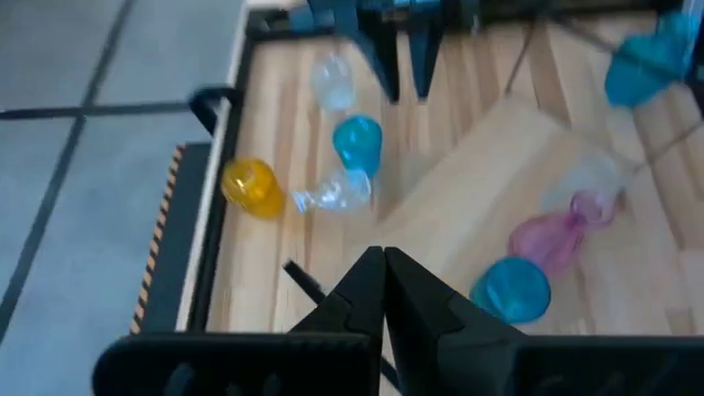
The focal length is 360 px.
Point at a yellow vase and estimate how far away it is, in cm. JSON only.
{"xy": [250, 187], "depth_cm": 47.1}
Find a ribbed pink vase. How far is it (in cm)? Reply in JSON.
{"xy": [546, 240], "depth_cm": 37.2}
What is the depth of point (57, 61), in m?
2.06
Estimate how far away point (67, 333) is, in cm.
138.9
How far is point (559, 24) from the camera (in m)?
0.64
